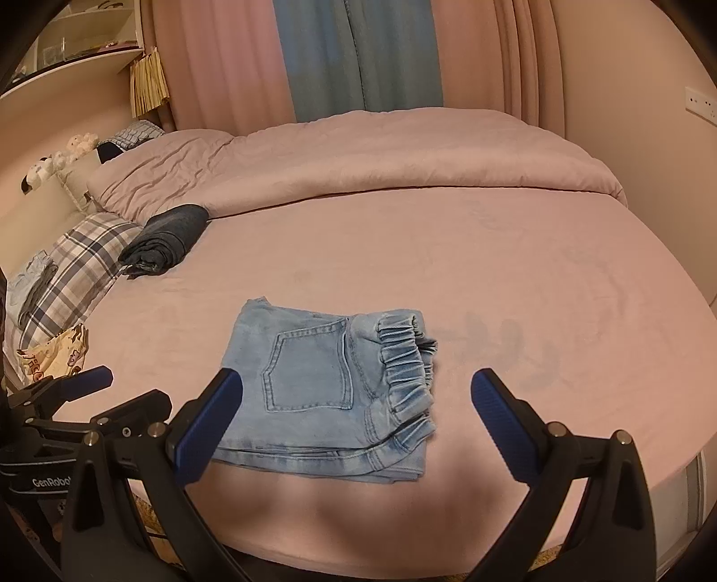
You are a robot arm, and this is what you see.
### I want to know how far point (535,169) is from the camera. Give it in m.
About 0.554 m from the camera.

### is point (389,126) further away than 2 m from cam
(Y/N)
N

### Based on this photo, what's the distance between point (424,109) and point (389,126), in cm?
Roughly 38.5 cm in a straight line.

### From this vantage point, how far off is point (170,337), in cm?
The depth is 36.8 cm.

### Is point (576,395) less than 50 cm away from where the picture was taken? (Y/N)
Y

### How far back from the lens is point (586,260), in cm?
About 35.8 cm.

